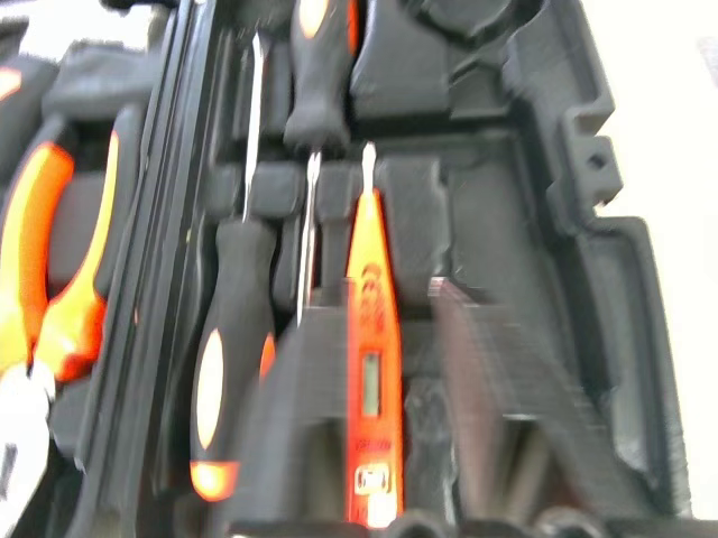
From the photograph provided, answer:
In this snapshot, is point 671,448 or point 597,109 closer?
point 671,448

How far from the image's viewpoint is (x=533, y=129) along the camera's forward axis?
151 millimetres

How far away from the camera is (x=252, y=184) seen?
154mm

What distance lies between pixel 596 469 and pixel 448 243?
0.07 m

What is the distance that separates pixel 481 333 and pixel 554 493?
4.4 centimetres

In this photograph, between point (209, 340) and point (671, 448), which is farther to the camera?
point (209, 340)

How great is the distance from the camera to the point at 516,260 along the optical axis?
152mm

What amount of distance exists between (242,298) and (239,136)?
0.234 ft

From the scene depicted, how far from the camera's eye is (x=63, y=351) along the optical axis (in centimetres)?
13.9

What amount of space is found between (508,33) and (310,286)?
12.1 cm

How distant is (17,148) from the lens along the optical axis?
7.07 inches

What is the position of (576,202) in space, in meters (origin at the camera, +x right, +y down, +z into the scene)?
(0.065, -0.020, 0.132)

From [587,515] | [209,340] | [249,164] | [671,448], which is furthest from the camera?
[249,164]

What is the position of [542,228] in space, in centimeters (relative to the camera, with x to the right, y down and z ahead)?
(6.2, -1.4, 15.0)

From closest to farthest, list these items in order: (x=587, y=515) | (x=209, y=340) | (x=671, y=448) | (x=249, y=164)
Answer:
(x=587, y=515), (x=671, y=448), (x=209, y=340), (x=249, y=164)

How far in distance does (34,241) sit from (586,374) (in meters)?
0.20

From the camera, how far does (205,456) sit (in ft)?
0.40

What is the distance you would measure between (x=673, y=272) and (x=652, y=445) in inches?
3.82

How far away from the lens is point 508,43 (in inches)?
6.29

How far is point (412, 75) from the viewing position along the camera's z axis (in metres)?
0.16

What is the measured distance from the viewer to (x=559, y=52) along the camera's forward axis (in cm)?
15.2

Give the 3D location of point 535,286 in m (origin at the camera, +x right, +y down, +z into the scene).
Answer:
(0.059, 0.006, 0.148)
